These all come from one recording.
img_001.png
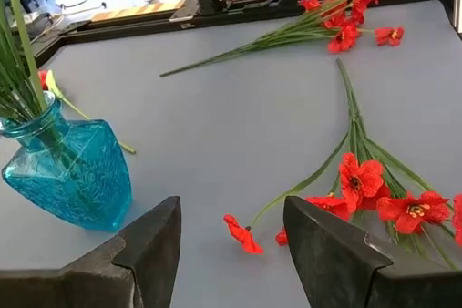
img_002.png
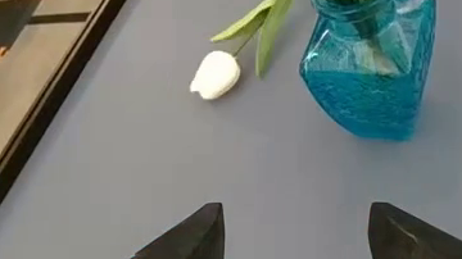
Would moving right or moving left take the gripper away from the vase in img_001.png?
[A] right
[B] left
[A]
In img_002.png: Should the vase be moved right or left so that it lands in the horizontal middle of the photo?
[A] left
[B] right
[A]
